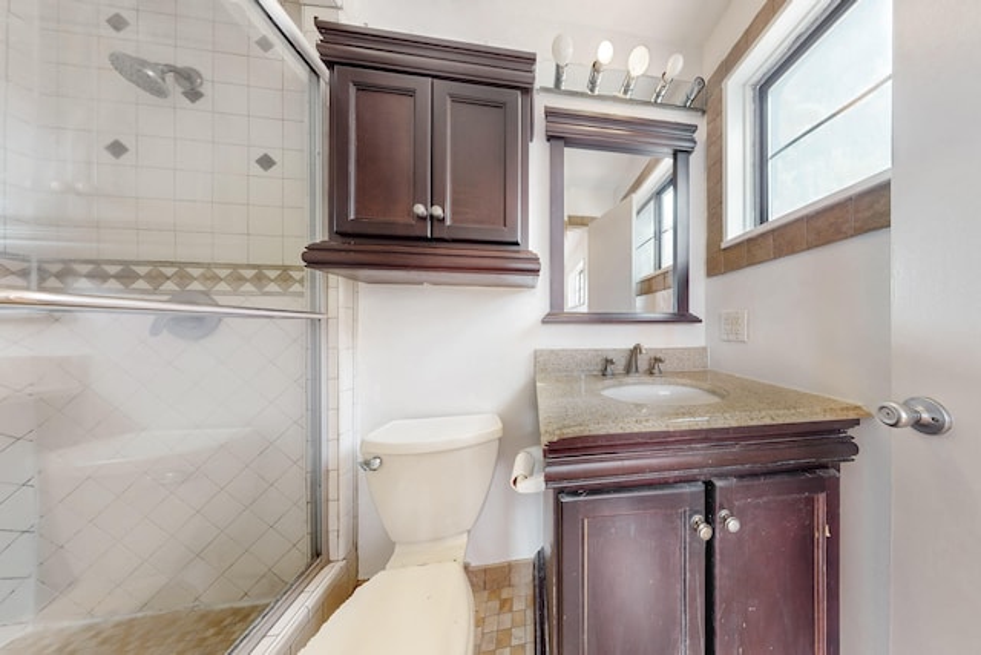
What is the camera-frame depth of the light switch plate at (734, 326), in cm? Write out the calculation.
Opposite edges: (733, 310), (733, 342)
True size parallel to the image plane ≈ 12.1 cm
Size in the image = 342 - 310 = 32 px
Focal length ≈ 300 px
Depth = focal length · true size / size in the image = 300 · 12.1 / 32 = 113.4 cm
